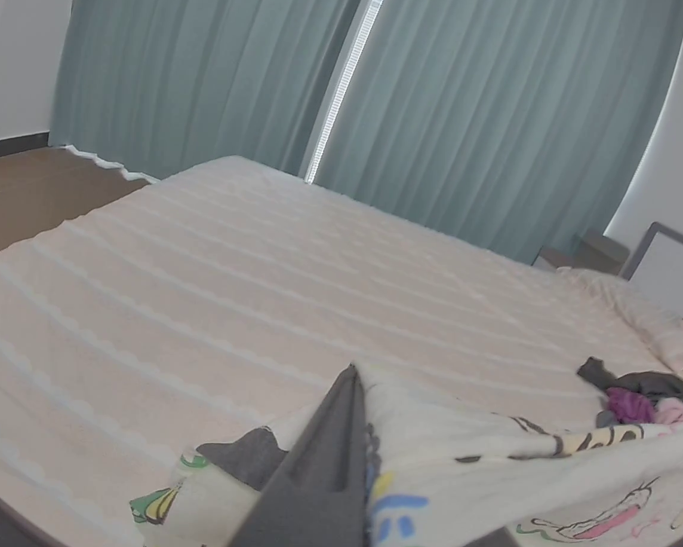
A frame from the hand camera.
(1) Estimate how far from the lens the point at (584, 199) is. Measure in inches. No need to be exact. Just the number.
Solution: 56
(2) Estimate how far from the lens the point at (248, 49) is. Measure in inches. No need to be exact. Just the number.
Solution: 44
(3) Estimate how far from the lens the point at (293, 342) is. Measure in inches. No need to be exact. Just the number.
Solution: 17
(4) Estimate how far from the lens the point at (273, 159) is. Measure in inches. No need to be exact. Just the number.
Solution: 54
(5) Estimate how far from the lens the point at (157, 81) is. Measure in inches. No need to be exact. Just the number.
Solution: 48
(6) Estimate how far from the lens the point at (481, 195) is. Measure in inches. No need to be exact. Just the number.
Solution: 56
